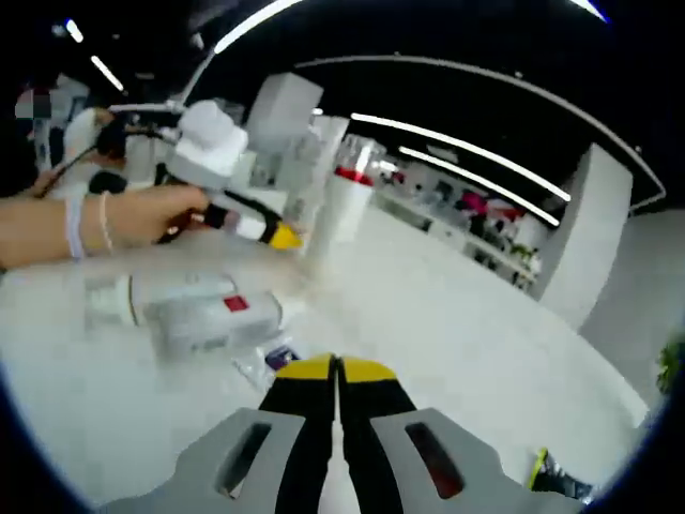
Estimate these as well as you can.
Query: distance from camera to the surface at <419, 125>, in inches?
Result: Approximately 155.7 inches
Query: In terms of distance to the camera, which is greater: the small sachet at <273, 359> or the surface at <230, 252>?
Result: The surface at <230, 252>
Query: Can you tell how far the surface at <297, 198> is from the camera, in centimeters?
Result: Approximately 27.8 centimeters
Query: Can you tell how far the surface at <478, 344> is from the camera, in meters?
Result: Approximately 0.246 meters
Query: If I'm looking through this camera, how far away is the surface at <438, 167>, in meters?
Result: Approximately 4.369 meters
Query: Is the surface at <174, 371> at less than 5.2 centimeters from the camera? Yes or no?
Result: No
